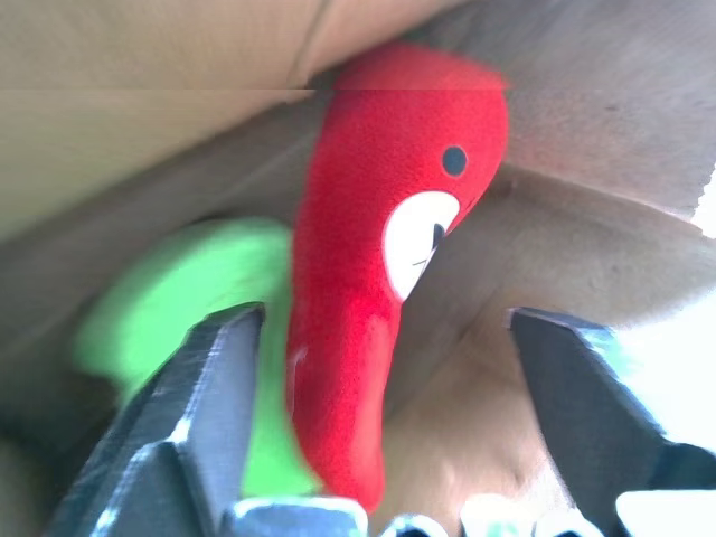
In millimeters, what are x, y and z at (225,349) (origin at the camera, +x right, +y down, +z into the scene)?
(-23, 15, 80)

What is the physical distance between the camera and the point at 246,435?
0.084m

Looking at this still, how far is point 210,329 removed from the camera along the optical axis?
0.277 ft

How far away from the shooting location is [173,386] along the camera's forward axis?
69 millimetres

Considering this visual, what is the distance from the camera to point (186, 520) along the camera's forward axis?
6.2 cm

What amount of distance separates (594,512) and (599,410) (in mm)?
17

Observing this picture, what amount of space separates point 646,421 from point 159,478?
6.9cm

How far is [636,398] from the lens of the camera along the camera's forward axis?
6.6 cm

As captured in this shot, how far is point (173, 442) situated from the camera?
0.061m

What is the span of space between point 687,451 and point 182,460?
0.069 m

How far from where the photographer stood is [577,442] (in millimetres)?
80

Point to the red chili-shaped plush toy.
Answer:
[376, 280]

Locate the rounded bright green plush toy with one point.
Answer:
[185, 308]

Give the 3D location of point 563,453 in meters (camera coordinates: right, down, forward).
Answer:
(0.040, 0.035, 0.083)

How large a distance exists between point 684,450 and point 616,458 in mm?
12

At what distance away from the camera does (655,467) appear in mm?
62
